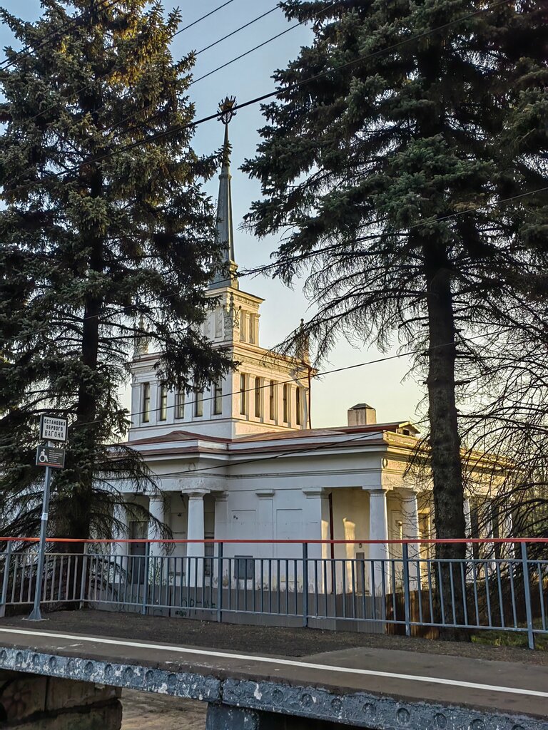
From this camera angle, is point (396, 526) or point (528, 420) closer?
point (528, 420)

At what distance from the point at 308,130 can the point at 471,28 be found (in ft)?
12.9

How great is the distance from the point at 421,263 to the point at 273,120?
14.6ft

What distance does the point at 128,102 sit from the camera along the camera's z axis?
652 inches

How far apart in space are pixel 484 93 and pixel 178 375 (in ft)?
31.5

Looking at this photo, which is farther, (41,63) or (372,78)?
(41,63)

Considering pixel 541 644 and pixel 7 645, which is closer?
pixel 7 645

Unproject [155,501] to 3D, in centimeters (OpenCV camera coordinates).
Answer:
(-530, 609, 2998)

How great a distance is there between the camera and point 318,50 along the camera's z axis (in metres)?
13.8

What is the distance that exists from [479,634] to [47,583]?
8.82 meters

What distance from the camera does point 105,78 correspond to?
16.7m

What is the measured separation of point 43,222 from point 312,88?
7112 mm

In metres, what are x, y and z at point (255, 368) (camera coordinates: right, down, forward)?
(-1.14, 0.24, 40.47)

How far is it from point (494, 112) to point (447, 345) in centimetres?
489

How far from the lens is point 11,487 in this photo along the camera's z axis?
48.6ft

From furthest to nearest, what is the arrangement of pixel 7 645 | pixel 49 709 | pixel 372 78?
pixel 372 78
pixel 49 709
pixel 7 645

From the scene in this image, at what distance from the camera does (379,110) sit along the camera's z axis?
12.5 meters

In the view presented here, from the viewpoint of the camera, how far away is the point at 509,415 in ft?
42.5

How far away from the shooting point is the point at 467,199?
11195 millimetres

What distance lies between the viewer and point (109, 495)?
15.8 m

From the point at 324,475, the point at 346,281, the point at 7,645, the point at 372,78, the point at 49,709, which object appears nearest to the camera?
the point at 7,645

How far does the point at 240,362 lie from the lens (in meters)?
18.9

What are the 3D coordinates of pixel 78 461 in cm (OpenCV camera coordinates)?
(-414, 204, 1422)
